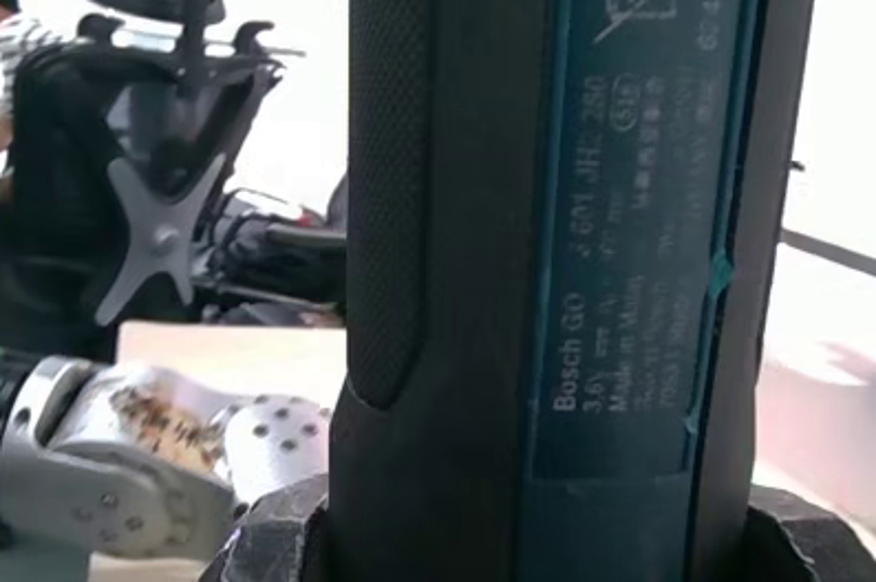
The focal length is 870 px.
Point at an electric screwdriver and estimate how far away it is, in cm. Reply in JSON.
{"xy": [577, 60], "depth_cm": 5.6}
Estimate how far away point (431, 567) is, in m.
0.068
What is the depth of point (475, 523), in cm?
6.5
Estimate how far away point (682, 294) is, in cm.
6.1
